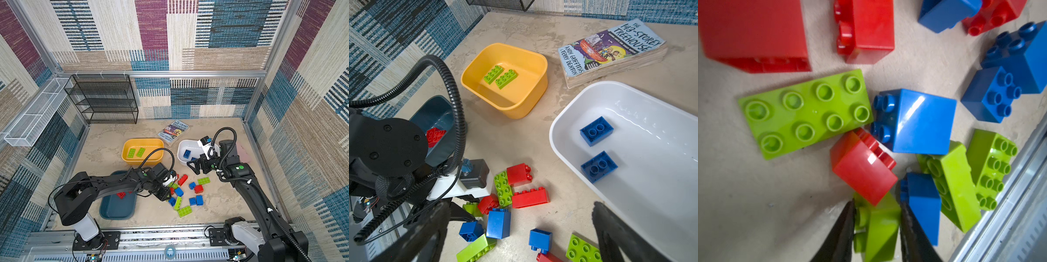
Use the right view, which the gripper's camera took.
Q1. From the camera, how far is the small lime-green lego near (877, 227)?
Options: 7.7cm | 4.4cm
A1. 7.7cm

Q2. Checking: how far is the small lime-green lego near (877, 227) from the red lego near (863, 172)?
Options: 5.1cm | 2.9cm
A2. 2.9cm

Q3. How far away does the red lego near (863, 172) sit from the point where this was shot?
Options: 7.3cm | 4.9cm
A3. 7.3cm

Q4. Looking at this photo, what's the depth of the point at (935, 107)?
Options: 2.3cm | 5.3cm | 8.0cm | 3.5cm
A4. 8.0cm

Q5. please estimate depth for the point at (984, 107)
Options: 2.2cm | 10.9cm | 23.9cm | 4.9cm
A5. 10.9cm

